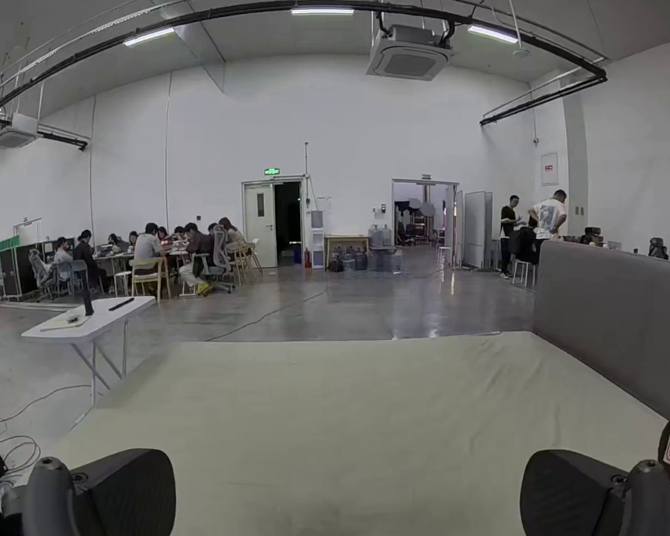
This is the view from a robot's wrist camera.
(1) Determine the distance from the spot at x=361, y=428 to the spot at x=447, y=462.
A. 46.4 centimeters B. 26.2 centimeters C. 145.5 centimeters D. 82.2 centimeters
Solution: B. 26.2 centimeters
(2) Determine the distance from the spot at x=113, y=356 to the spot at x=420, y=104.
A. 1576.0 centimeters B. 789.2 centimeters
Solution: B. 789.2 centimeters
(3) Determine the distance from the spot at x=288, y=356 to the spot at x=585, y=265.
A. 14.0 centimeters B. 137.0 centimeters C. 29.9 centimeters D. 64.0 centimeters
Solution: B. 137.0 centimeters
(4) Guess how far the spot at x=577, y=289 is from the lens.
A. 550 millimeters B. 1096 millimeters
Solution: B. 1096 millimeters
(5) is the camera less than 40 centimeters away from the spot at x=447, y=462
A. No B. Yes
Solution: A. No
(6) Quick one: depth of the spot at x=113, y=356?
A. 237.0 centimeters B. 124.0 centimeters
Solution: A. 237.0 centimeters
